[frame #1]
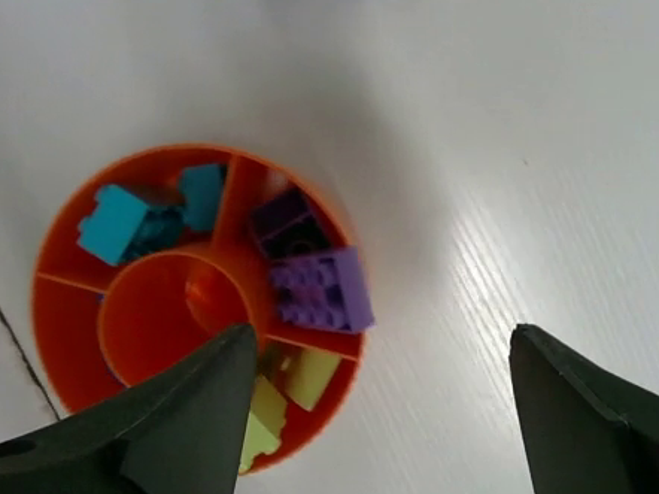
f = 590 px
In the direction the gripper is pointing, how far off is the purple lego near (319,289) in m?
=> 0.062 m.
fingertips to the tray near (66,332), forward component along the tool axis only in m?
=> 0.069 m.
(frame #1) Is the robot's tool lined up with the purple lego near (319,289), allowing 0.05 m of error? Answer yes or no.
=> No.
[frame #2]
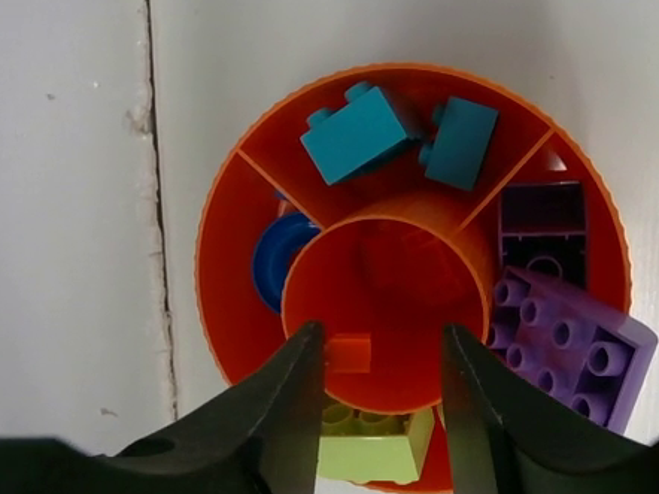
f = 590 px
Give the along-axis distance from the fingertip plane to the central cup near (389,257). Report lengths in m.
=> 0.082 m.
